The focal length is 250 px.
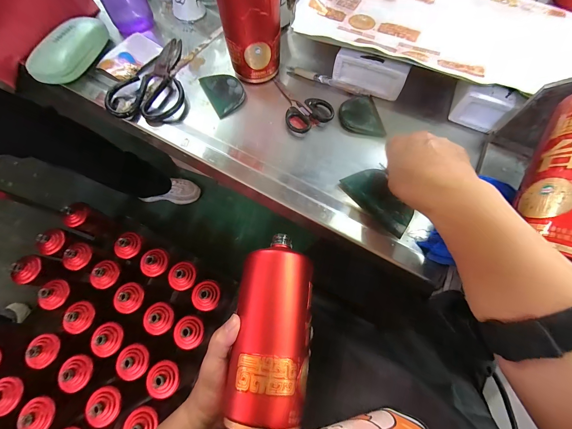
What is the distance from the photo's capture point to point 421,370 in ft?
0.929

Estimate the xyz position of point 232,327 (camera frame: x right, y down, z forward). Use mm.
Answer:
(-54, 115, 252)

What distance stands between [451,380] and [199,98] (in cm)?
50.5

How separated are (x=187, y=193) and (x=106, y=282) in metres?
0.435

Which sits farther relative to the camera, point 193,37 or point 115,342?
point 115,342

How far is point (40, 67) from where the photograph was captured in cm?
35.1

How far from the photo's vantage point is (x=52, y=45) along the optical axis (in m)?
0.364

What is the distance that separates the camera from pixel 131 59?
1.359 feet

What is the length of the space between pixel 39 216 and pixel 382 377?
1434 mm

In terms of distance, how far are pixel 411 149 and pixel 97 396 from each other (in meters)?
0.813

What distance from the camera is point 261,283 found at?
0.275 m

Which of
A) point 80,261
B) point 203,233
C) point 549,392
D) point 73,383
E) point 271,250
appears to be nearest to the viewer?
point 549,392

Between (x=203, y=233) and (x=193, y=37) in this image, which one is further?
(x=203, y=233)

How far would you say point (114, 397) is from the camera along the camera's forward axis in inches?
23.09

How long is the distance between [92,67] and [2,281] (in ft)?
3.712

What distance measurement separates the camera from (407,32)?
36.9cm

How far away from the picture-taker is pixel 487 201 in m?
0.194

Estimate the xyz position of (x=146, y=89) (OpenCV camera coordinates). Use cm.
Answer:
(-21.2, -19.1, 37.7)

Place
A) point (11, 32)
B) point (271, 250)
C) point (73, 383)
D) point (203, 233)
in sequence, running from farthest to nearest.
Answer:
1. point (203, 233)
2. point (73, 383)
3. point (11, 32)
4. point (271, 250)

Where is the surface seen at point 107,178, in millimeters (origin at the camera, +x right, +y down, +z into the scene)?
(-710, -143, 987)

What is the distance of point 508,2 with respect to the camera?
38.7cm

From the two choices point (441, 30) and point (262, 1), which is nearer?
point (262, 1)

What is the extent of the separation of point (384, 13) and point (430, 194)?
342 millimetres
